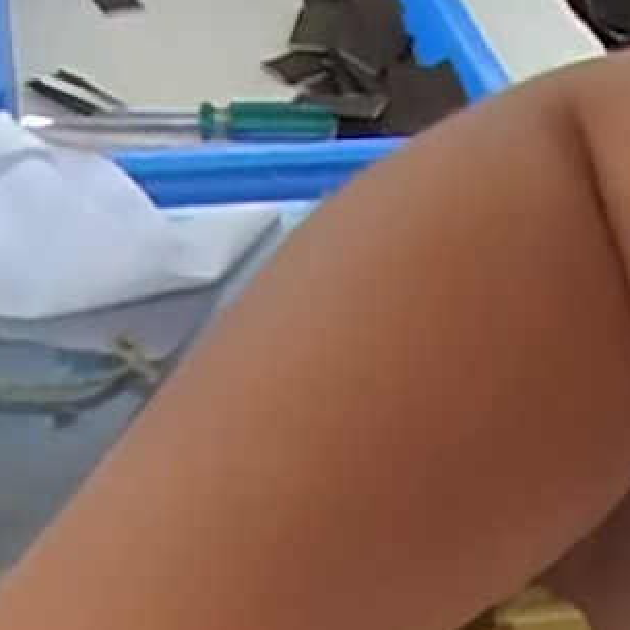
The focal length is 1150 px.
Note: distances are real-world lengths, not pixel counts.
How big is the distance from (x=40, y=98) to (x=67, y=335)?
6.35 inches

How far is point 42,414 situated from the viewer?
0.347m

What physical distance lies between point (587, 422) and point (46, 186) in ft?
0.657

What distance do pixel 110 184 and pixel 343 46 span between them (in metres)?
0.185

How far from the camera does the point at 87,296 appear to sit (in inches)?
14.91

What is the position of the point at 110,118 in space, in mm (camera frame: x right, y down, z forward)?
(-86, -82, 491)

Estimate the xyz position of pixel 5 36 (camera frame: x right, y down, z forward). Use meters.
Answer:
(-0.137, -0.122, 0.517)

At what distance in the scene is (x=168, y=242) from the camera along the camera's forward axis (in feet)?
1.303

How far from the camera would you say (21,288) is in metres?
0.379

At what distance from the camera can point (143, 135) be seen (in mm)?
487

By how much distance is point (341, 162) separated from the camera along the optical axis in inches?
17.70

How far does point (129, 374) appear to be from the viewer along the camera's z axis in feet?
1.180

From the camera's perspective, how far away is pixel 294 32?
0.561m

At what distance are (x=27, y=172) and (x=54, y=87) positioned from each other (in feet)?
0.415

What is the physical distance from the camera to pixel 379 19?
570 millimetres

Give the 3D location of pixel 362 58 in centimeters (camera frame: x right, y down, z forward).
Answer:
(2.1, -11.3, 53.3)
